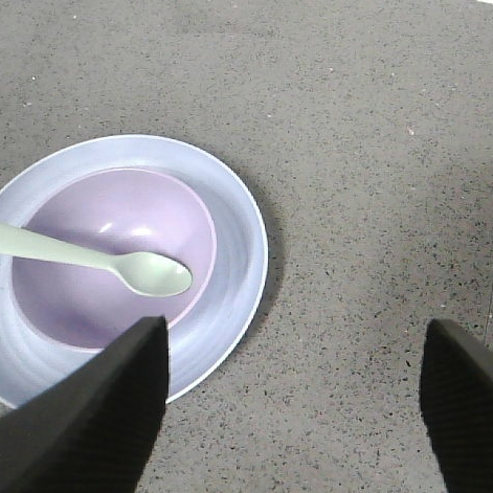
Operator: If the lavender bowl located at (x=118, y=210) were slid sideways to the nearer side edge of the photo, which edge would it reach, left or right?
Robot: left
Operator: From the camera's point of view, which way should the gripper move to get away from the mint-green spoon located at (x=151, y=274), left or right?
Robot: right
